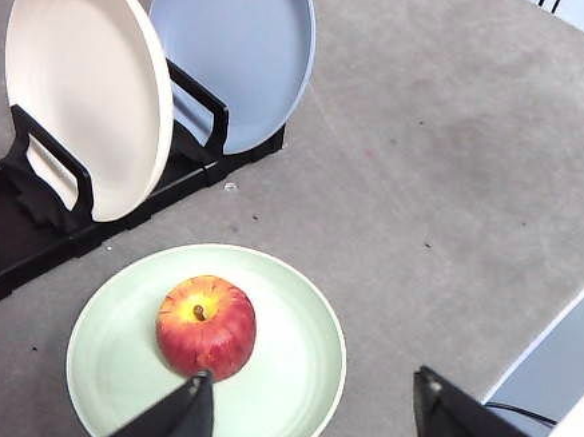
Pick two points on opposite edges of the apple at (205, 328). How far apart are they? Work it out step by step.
Physical size ≈ 6.9 cm
Endpoints: (157, 328), (255, 328)
Size in pixels = 255 - 157 = 98 px
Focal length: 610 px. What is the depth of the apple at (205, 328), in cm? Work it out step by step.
Depth = focal length × physical size / size in pixels = 610 × 6.9 / 98 = 42.9 cm
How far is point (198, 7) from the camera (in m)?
0.586
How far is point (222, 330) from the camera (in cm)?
42.3
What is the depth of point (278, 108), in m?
0.555
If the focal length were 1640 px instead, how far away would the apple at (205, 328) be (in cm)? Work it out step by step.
Depth = focal length × physical size / size in pixels = 1640 × 6.9 / 98 = 115.5 cm
